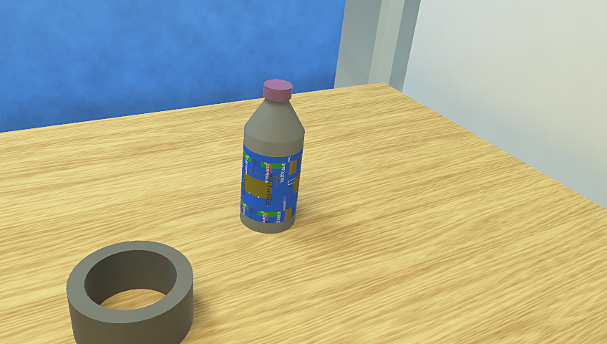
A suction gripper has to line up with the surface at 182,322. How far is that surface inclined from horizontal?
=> ~90°
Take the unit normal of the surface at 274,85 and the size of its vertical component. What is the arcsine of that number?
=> ~89°
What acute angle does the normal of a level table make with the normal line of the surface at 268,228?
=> ~90°
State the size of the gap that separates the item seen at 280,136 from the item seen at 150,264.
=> ~12cm
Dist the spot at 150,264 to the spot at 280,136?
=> ~18cm
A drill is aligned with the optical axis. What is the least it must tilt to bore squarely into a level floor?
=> ~60°
